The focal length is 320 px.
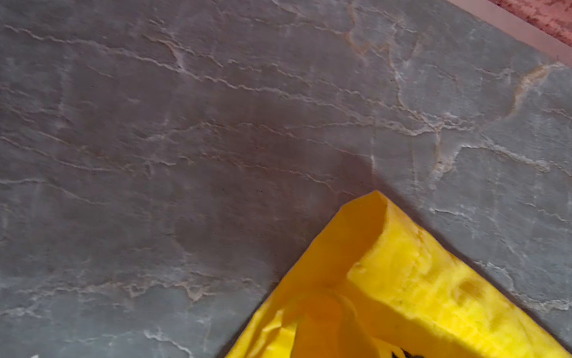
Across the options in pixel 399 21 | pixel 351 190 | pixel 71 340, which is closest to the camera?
pixel 71 340

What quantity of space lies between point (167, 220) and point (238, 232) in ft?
0.099

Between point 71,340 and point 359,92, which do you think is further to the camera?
point 359,92

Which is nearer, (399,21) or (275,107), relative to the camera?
(275,107)

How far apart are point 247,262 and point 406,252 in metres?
0.069

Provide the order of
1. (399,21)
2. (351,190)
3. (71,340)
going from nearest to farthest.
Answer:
(71,340), (351,190), (399,21)

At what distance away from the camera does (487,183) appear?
0.173 m

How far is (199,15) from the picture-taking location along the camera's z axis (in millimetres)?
155

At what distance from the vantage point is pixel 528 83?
18.9cm

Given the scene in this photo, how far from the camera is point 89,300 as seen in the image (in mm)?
127

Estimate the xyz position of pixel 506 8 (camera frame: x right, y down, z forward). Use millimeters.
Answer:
(137, -98, 202)

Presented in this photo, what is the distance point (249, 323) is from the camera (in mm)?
136

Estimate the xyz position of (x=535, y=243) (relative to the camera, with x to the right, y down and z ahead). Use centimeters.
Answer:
(13.6, 3.3, 17.3)

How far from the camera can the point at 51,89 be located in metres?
0.136

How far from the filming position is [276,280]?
0.142 m

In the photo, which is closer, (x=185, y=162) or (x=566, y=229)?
(x=185, y=162)

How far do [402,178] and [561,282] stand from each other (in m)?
0.106

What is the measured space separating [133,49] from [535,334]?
8.91 inches

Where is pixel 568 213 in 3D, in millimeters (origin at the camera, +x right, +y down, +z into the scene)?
(160, 19, 181)

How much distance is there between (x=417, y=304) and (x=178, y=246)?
0.107 metres

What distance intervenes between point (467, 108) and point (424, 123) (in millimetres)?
29

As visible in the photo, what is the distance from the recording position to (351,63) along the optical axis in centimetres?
16.7

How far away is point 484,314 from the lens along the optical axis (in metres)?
0.147
